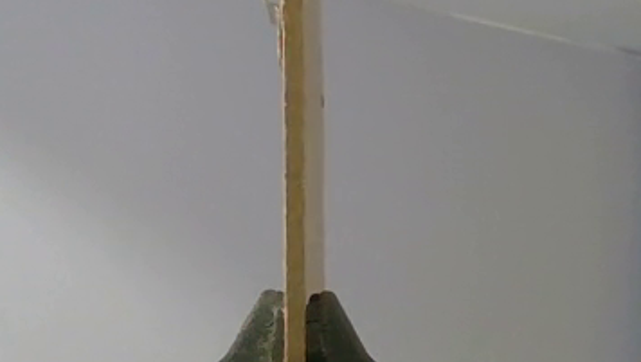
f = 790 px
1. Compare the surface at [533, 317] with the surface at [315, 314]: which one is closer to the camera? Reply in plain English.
It's the surface at [315, 314].
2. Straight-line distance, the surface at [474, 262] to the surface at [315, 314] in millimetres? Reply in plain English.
That's roughly 618 mm.
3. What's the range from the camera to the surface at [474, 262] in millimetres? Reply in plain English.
724 mm, roughly.
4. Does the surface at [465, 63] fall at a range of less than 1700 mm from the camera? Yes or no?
Yes.
